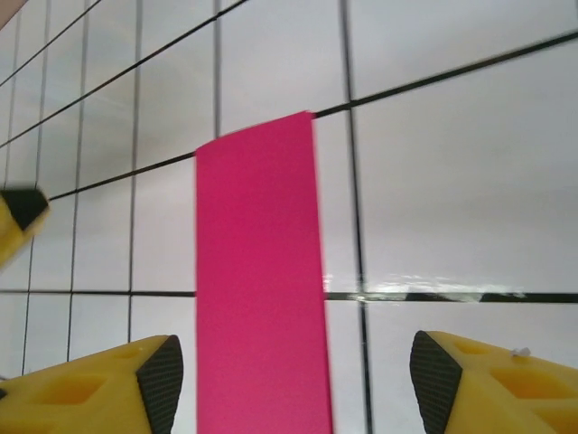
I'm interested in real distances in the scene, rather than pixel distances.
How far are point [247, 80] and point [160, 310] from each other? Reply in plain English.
My estimate is 17.6 cm.
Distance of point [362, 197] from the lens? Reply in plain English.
The camera is 18.1 cm from point [362, 197].
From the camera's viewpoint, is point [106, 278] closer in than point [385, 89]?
no
